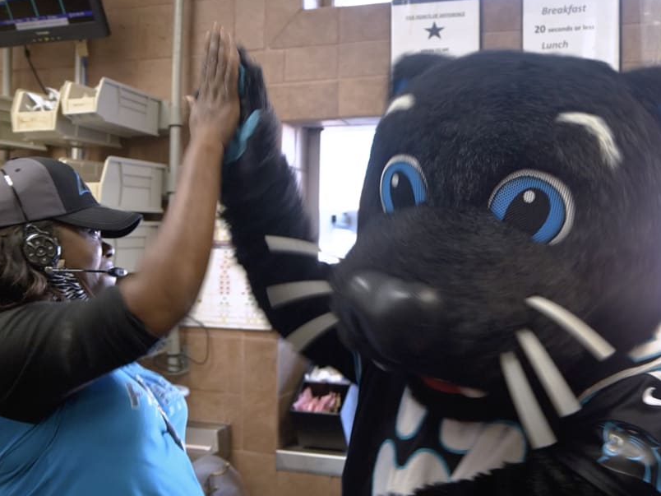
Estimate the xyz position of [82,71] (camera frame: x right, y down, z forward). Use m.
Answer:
(-1.02, -0.73, 2.95)

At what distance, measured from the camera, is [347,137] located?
272cm

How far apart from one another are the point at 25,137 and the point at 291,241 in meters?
2.28

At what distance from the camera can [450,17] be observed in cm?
237

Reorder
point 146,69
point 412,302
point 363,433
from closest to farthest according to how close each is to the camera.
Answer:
point 412,302 → point 363,433 → point 146,69

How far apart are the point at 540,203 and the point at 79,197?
881 mm

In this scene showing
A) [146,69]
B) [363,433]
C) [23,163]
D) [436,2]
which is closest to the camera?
[363,433]

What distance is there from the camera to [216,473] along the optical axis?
2.51 meters

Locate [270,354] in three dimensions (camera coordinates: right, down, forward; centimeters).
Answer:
(-23, 40, 265)

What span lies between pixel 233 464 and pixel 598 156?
232 centimetres

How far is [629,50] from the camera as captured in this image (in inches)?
85.5

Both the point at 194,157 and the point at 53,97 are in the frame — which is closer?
the point at 194,157

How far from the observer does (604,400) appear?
0.64 metres

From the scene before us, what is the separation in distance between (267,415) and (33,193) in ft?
5.41

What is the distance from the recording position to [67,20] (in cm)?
280

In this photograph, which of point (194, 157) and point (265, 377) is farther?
point (265, 377)

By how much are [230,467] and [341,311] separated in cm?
211

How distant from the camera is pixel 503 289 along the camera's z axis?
23.6 inches

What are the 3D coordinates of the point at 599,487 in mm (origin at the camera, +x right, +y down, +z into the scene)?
(233, 207, 592)

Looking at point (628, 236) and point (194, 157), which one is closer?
point (628, 236)

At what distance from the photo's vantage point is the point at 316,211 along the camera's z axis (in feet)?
8.10

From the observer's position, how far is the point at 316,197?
2.59 metres

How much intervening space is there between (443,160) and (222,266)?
85.6 inches
